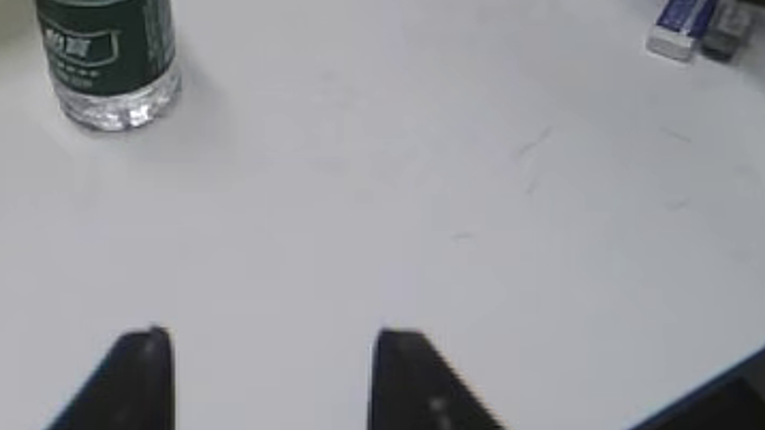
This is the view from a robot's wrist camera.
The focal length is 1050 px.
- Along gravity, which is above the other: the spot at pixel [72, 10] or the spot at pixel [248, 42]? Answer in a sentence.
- The spot at pixel [72, 10] is higher.
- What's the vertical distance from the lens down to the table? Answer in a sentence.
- The camera is at 0.357 m.
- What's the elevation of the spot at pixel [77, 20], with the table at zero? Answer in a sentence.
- It's 0.070 m up.
